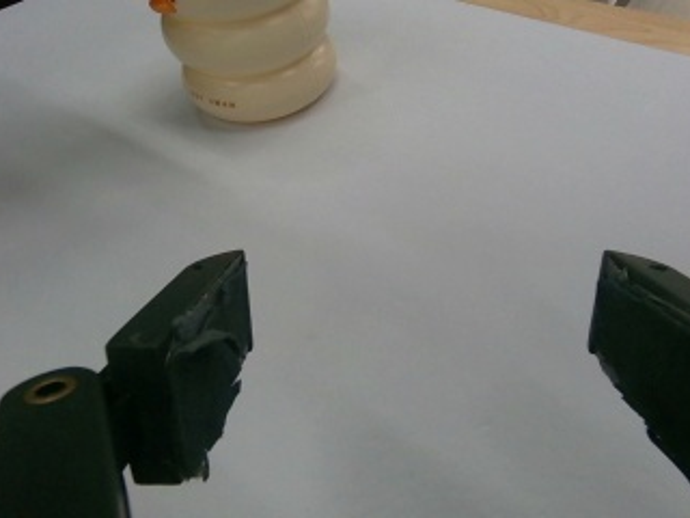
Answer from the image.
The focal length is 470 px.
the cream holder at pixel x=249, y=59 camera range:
26.6 centimetres
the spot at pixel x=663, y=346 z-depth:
7.3 centimetres
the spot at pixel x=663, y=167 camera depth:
23.7 centimetres
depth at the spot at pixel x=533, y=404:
17.1 centimetres
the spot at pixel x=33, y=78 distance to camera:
38.2 centimetres
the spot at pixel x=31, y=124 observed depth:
34.1 centimetres
